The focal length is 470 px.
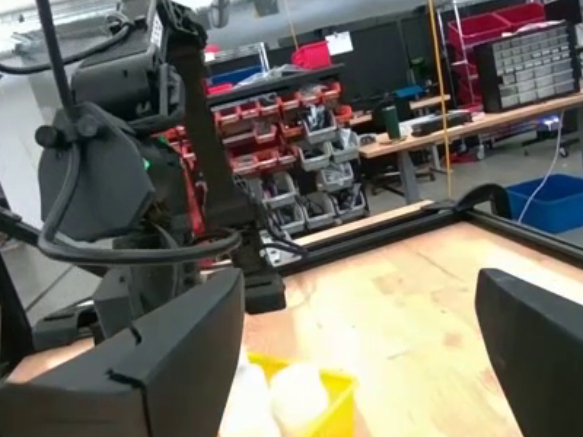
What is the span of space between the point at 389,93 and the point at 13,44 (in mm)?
3288

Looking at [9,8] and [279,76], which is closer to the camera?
[279,76]

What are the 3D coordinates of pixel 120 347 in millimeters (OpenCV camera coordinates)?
(-25, 18, 69)

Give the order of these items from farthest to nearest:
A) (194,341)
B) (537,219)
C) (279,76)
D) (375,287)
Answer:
(537,219)
(279,76)
(375,287)
(194,341)

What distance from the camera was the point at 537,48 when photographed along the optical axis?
2.233 meters

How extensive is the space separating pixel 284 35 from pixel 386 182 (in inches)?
76.59

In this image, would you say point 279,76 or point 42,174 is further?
point 279,76

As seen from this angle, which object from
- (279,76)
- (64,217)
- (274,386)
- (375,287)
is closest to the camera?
(64,217)

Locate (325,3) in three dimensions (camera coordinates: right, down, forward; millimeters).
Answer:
(334, -2084, 4486)

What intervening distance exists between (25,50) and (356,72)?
2.945 metres

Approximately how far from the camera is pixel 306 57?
2.138 m

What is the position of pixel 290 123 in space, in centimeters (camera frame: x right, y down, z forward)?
(-0.1, -42.3, 208.1)

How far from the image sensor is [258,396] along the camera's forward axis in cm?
32.4

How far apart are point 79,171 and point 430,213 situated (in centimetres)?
62.7

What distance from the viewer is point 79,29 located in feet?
13.964

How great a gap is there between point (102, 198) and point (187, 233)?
0.101 metres

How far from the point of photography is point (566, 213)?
96.53 inches

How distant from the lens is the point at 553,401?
0.249 feet

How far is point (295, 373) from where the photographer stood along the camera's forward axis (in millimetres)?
332

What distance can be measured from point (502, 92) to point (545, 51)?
0.979 ft

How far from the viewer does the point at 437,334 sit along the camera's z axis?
1.526 ft

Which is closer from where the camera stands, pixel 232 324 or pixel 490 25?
pixel 232 324

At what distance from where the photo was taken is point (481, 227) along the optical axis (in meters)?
0.705
